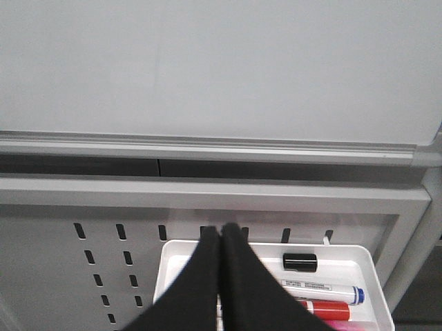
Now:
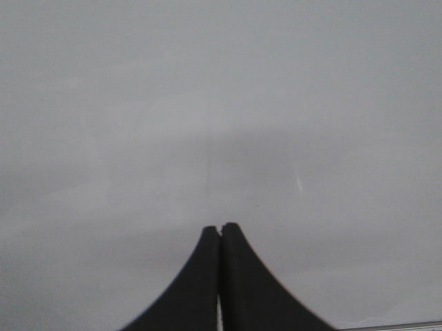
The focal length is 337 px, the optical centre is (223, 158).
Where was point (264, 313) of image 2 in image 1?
on the gripper
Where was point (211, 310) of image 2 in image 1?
on the gripper
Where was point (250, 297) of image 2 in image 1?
on the gripper
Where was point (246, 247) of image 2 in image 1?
on the gripper
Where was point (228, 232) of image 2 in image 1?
on the gripper
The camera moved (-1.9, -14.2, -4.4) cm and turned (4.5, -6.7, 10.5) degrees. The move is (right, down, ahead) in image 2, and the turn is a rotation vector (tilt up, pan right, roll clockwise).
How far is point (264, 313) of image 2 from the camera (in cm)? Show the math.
Same point in image 1: it moves with the camera, so can't triangulate
Depth by eye ≈ 6.7 cm
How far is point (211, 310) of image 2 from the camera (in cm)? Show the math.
Same point in image 1: it moves with the camera, so can't triangulate
Depth by eye ≈ 6.8 cm
